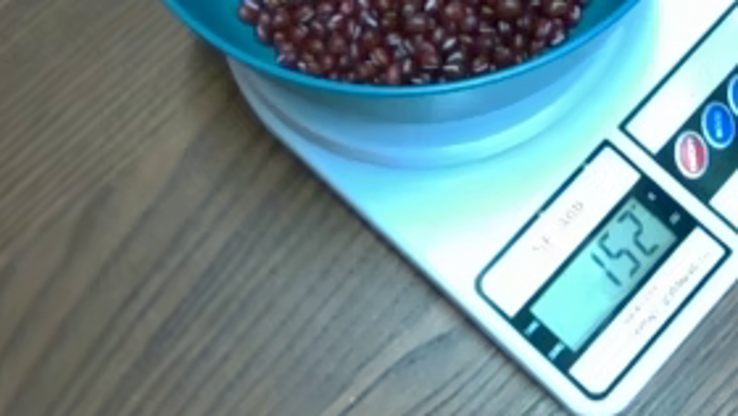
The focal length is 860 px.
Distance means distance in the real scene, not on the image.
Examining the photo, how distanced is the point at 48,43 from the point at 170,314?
0.123m

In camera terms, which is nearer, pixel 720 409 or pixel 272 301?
pixel 720 409

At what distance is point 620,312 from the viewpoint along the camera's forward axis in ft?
0.882

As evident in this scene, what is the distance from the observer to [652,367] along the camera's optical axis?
0.867ft

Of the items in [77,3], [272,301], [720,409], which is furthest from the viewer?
[77,3]

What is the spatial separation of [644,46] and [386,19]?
9.1 centimetres

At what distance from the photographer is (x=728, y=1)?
28.9 centimetres

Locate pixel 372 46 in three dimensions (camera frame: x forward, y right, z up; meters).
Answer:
(0.267, 0.002, 0.050)

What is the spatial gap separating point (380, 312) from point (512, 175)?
2.58 inches

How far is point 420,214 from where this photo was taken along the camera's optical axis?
0.925 ft

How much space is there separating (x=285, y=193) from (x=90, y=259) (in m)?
0.074

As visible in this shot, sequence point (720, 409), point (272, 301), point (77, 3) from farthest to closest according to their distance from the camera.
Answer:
1. point (77, 3)
2. point (272, 301)
3. point (720, 409)

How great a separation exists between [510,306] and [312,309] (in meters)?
0.071

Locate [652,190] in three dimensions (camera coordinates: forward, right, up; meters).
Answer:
(0.276, 0.094, 0.006)

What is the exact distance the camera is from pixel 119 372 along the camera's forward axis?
11.96 inches

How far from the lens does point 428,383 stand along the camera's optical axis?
0.288 meters

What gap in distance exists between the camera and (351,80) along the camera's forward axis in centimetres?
26.7

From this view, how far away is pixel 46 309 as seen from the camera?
0.314m

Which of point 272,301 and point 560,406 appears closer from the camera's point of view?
point 560,406

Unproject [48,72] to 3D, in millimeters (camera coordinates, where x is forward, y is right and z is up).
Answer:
(343, -123, 53)

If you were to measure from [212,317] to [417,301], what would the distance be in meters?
0.072

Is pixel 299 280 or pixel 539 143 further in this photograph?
pixel 299 280

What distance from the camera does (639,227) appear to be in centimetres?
27.4
